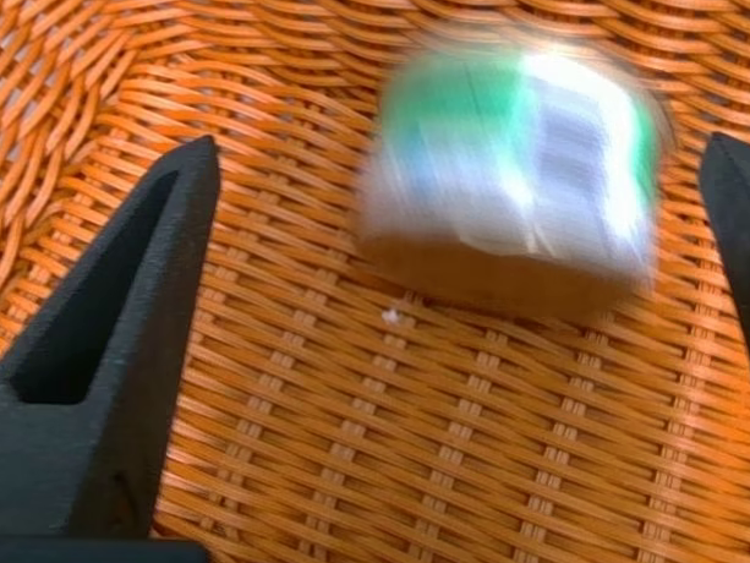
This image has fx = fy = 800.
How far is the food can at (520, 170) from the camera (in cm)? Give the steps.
True span ~ 6.1 cm
Edge pixels: (373, 136), (657, 203)
Span in the image = sqrt((657 - 373)**2 + (203 - 136)**2) = 292 px
Depth = focal length * true span / span in the image = 800 * 6.1 / 292 = 16.7 cm
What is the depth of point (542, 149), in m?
0.155
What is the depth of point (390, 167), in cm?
16.5
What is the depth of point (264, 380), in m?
0.198
